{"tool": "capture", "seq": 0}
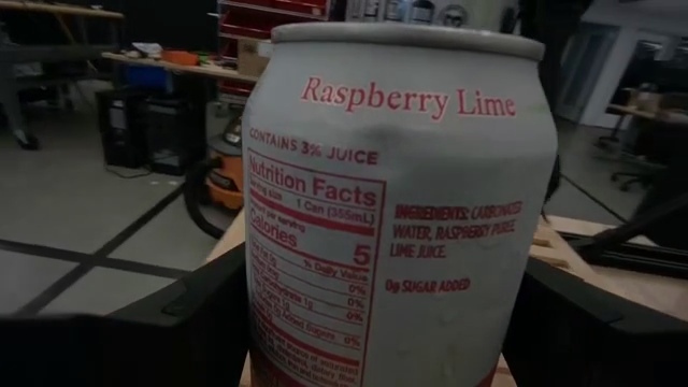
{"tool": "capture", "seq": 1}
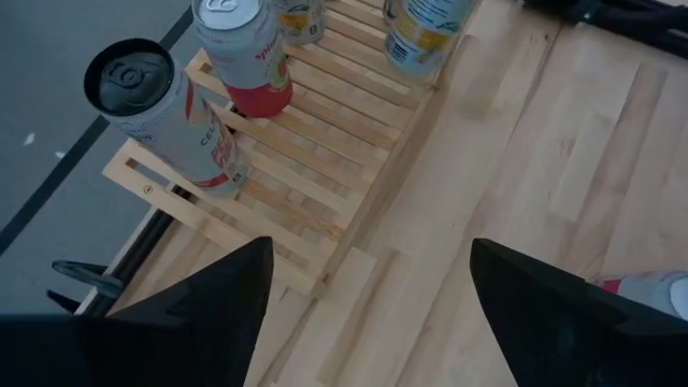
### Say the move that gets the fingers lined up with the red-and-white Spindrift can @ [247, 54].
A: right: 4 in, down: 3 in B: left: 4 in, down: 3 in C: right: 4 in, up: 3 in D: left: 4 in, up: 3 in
D

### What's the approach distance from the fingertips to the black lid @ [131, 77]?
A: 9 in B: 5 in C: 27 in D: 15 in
B

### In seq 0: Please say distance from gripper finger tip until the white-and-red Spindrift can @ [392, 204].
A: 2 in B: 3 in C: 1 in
A

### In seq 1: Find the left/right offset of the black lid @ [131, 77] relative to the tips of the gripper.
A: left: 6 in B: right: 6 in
A

